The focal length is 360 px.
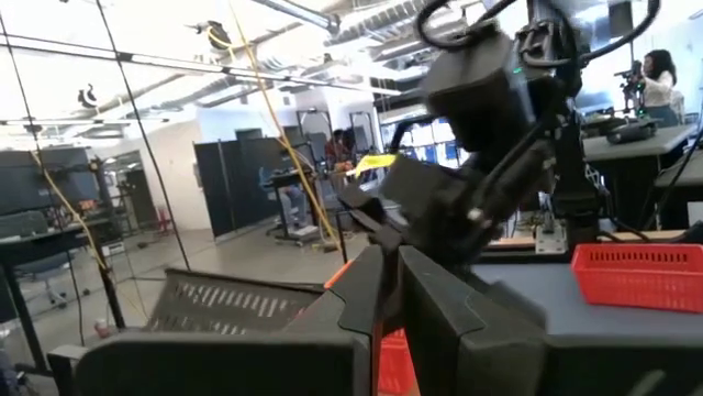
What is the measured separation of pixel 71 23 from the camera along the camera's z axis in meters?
3.11

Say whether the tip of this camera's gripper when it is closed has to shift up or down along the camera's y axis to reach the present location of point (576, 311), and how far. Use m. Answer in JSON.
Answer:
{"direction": "down", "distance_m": 0.132}

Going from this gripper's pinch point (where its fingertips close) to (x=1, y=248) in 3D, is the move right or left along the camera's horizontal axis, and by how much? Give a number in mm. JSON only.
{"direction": "left", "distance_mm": 1980}

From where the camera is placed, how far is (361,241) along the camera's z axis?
142.78 inches

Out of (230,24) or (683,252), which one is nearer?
(683,252)

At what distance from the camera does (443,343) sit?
6.6 centimetres

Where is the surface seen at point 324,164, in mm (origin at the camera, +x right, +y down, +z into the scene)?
(-377, -470, 4510)

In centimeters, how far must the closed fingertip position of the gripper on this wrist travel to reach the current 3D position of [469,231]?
13.7

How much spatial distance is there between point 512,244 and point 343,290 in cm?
74.7

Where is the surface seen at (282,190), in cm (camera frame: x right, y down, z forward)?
(-91.1, -13.8, 453.8)

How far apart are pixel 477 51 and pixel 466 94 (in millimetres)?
37

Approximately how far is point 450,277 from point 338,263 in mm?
3302

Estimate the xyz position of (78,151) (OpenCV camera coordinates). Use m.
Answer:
(-1.859, -0.339, 2.371)

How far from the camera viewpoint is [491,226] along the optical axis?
242 millimetres

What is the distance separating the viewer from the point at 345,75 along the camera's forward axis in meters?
4.72

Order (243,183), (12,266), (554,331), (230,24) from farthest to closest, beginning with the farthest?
(243,183)
(230,24)
(12,266)
(554,331)

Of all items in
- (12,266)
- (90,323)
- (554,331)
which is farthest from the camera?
(90,323)

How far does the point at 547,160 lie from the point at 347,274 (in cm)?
23.3

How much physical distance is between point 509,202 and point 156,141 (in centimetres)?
533.5

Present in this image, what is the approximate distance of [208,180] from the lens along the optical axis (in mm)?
4803

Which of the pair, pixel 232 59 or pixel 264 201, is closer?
pixel 232 59

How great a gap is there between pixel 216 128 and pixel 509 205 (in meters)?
5.09

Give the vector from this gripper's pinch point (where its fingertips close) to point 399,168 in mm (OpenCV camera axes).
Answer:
(19, -41, 124)

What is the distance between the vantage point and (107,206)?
7.822 feet

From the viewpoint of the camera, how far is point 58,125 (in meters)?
4.08

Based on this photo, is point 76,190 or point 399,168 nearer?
point 399,168

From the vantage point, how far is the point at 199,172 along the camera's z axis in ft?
15.74
